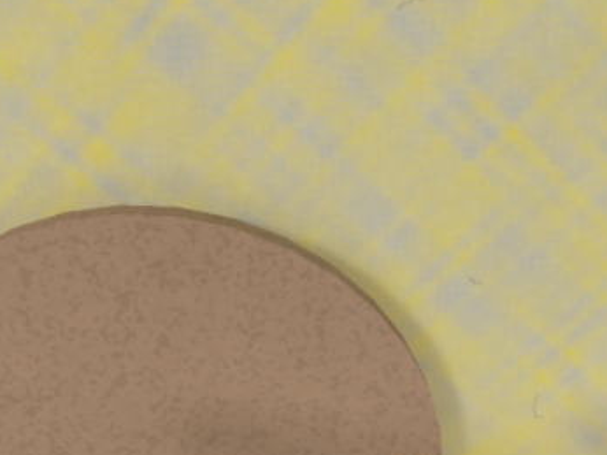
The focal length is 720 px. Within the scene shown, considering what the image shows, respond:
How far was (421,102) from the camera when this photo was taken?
0.349ft

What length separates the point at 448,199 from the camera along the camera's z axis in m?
0.11

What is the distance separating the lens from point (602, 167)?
11.2cm

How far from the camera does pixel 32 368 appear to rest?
0.12 metres

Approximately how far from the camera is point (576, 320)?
12.2 cm

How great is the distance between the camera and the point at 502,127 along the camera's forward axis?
109 mm

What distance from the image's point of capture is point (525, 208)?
11.4 cm

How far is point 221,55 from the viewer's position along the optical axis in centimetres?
10.2
